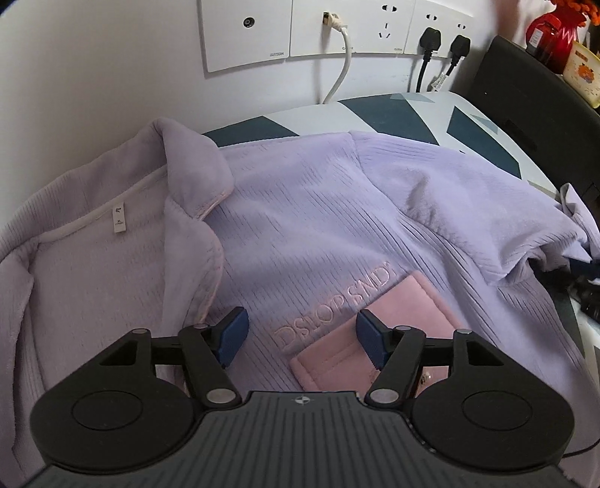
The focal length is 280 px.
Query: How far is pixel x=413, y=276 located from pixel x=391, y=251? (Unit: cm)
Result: Looks like 2.2 centimetres.
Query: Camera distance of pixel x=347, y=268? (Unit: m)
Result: Looks like 0.165 metres.
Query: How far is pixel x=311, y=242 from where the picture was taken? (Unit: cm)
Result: I'd say 17.1 centimetres.
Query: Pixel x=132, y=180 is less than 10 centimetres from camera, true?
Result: nope
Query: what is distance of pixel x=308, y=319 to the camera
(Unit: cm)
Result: I'd estimate 15.0 centimetres.
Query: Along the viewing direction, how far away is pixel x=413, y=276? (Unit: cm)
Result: It's roughly 16.6 centimetres from the lens.
